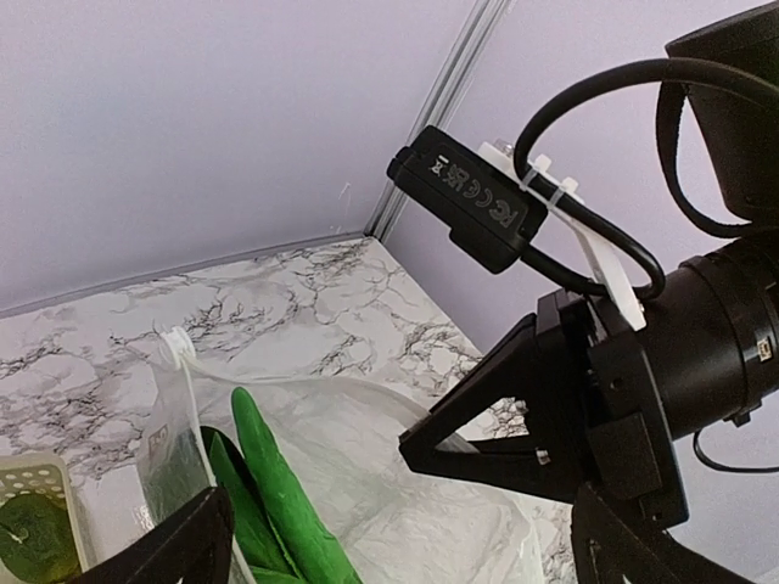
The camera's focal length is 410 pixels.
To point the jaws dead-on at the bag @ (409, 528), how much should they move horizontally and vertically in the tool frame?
Right: 11 millimeters and down: 282 millimeters

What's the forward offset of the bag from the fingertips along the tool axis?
183 millimeters

